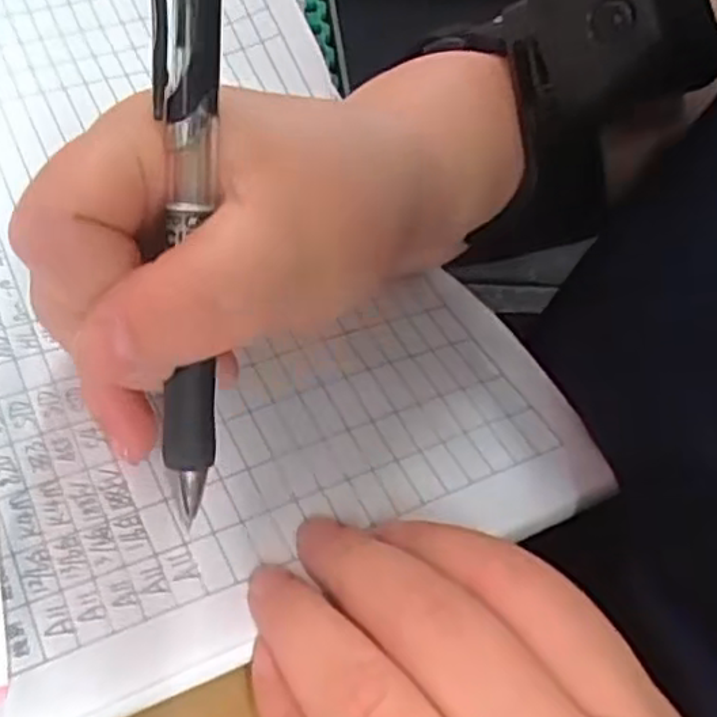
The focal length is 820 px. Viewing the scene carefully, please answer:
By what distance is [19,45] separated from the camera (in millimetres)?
268

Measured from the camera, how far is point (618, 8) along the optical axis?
0.673 ft

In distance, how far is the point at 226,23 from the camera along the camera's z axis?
296mm

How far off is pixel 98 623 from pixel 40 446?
4.7cm

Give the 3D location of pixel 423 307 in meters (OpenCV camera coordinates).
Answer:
(0.018, -0.017, 0.265)

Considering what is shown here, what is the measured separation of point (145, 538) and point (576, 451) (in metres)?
0.120

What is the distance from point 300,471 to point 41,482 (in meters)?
0.066

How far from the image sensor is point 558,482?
0.238 m

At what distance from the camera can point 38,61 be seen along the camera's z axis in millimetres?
268

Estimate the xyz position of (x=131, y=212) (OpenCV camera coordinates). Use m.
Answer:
(-0.048, -0.031, 0.165)

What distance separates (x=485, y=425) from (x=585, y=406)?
0.030 m

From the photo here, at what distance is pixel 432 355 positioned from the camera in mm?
253

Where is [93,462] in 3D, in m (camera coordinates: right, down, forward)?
(-0.068, 0.026, 0.203)

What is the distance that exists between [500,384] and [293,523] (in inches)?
3.11

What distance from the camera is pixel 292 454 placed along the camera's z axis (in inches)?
8.67

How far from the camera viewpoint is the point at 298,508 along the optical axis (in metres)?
0.212

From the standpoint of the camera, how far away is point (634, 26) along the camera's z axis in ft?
0.677
